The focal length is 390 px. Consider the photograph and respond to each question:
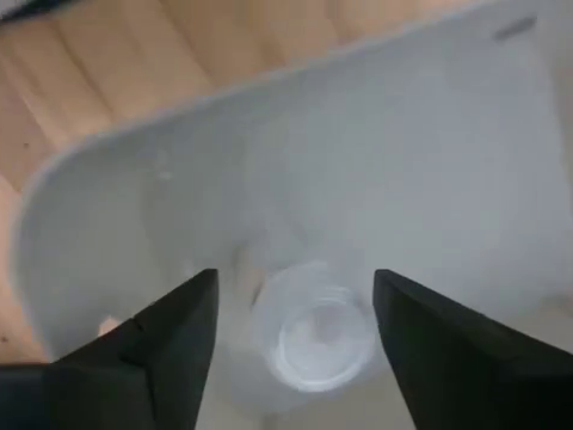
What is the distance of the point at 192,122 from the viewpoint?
0.486ft

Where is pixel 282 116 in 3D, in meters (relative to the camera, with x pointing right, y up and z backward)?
(-0.002, 0.039, -0.155)

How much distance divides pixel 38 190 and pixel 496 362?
0.153 m

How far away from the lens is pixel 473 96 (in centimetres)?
17.0

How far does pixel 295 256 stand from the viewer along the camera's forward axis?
16.7 centimetres

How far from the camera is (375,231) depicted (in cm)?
17.2

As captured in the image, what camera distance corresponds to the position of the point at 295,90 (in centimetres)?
15.4

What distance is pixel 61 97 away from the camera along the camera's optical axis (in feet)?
0.451

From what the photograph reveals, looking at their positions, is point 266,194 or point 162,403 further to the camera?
point 266,194

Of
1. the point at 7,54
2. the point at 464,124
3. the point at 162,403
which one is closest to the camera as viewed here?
the point at 162,403

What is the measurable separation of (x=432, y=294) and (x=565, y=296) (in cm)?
15.2

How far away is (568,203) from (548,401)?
0.556ft

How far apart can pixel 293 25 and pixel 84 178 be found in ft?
0.327

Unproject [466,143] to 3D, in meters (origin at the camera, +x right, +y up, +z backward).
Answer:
(0.079, 0.031, -0.173)

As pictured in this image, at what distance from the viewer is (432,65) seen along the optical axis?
0.164m

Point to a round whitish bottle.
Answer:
(312,341)

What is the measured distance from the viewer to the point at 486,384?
65 mm
